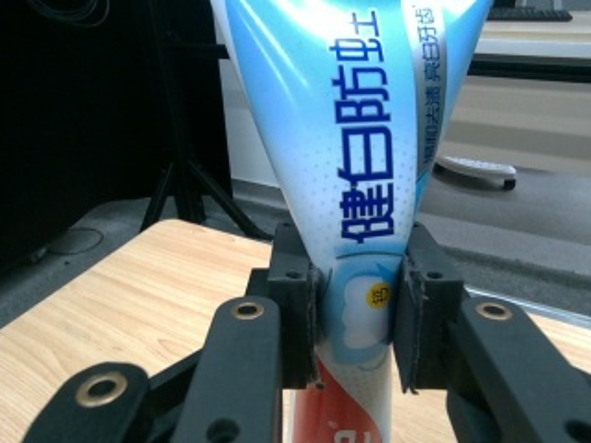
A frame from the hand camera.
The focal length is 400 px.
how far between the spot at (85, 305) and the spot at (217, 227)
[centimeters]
Approximately 135.4 cm.
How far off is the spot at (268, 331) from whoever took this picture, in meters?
Approximately 0.065 m.
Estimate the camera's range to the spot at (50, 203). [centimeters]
Approximately 140.4 cm.
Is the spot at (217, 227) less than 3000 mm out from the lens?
Yes.
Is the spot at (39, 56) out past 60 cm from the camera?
Yes.
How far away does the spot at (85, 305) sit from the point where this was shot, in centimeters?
Approximately 44.6 cm.
